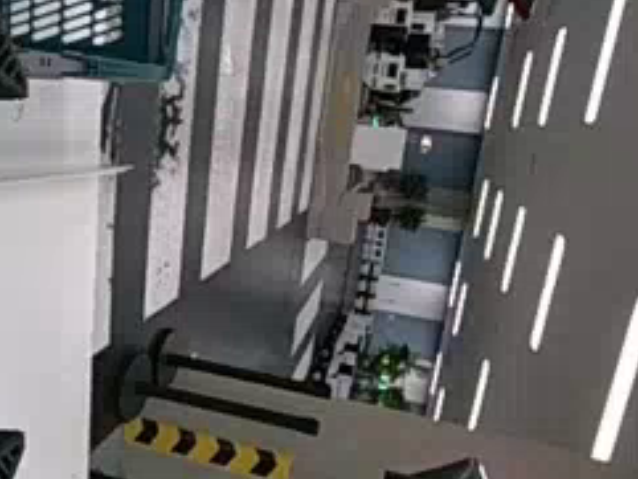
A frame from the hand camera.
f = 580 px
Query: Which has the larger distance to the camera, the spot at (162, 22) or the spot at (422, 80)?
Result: The spot at (422, 80).
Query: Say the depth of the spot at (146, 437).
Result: 8.4 ft.
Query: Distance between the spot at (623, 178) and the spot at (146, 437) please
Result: 13.7 ft.
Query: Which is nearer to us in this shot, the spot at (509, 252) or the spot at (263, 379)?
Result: The spot at (263, 379).
